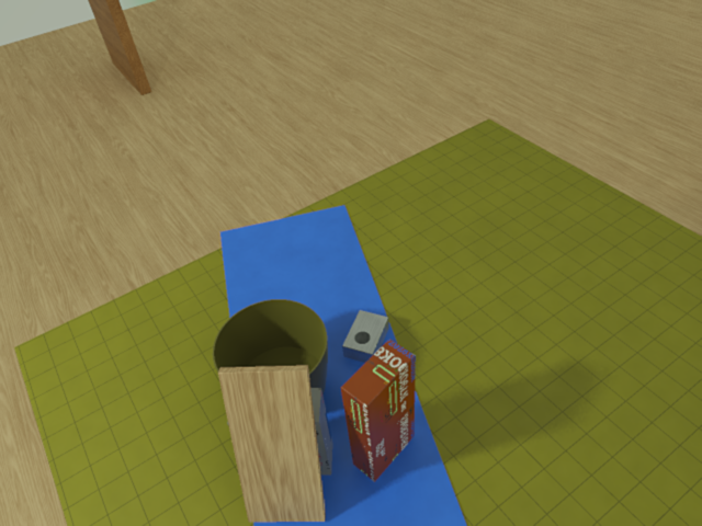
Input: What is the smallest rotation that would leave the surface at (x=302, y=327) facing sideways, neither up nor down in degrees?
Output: roughly 7°
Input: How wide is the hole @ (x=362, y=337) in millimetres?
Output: roughly 23 millimetres
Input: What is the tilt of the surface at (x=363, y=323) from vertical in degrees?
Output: roughly 90°
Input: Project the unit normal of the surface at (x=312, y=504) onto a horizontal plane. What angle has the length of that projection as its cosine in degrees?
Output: roughly 20°
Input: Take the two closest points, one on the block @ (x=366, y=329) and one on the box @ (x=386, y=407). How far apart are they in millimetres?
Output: roughly 89 millimetres
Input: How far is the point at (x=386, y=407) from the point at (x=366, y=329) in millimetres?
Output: roughly 221 millimetres
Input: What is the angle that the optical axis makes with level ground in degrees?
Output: roughly 45°
